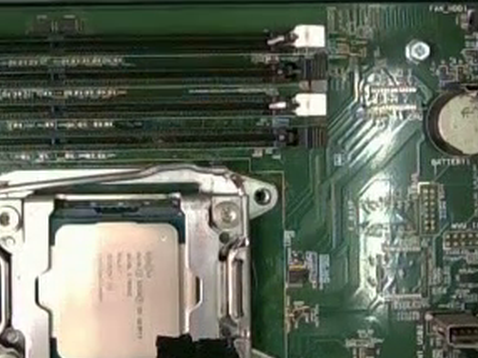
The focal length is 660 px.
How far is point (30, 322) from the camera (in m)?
0.205
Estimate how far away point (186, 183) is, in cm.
21.1
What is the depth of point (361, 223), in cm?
21.5
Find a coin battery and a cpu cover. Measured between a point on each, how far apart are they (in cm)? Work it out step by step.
Coin battery: pixel (460, 122), depth ≈ 21.1 cm
Cpu cover: pixel (9, 285), depth ≈ 20.7 cm
Offset across the image ≈ 15.2 cm
Depth offset = 21.1 − 20.7 = 0.4 cm
Total distance = √(offset across the image² + depth offset²) = √(15.2² + 0.4²) = 15.2 cm
